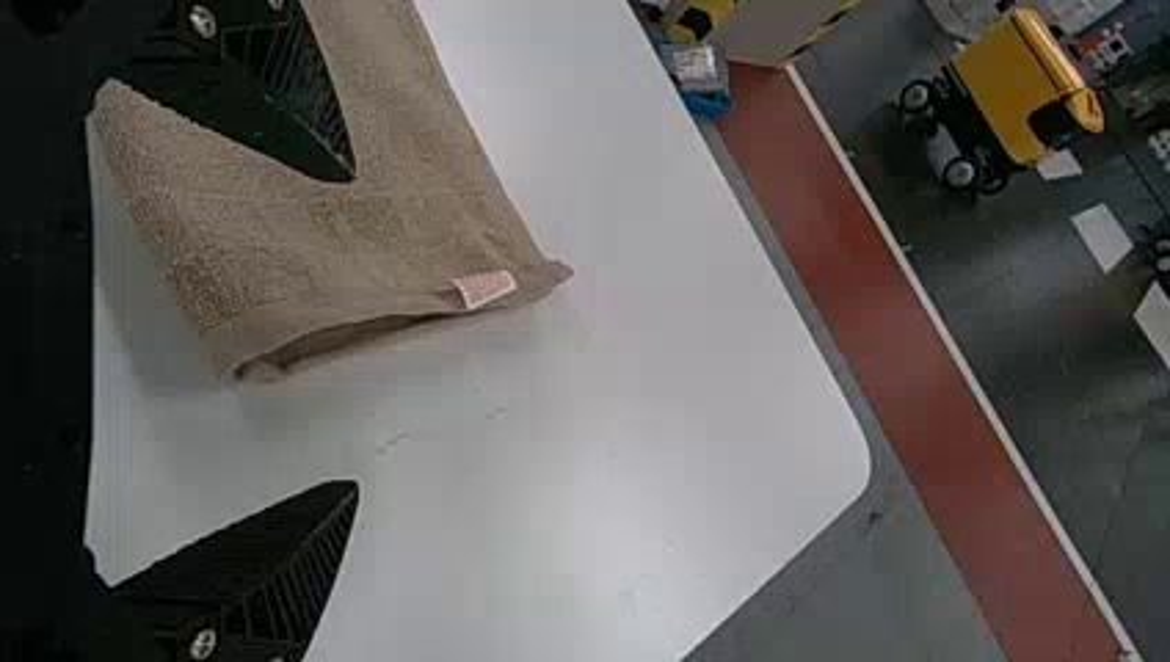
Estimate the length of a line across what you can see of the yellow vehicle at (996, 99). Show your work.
Physical size ≈ 73.2 cm
Opposite edges: (967, 47), (1032, 163)
Apparent size = √((1032 - 967)² + (163 - 47)²) = 133 px
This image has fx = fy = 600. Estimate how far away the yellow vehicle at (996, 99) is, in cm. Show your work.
Distance = focal length · physical size / apparent size = 600 · 73.2 / 133 = 330.2 cm
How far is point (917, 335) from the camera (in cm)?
249.0
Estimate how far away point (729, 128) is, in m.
2.312
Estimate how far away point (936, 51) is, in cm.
489.0
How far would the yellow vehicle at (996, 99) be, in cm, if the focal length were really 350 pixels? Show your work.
Distance = focal length · physical size / apparent size = 350 · 73.2 / 133 = 192.6 cm
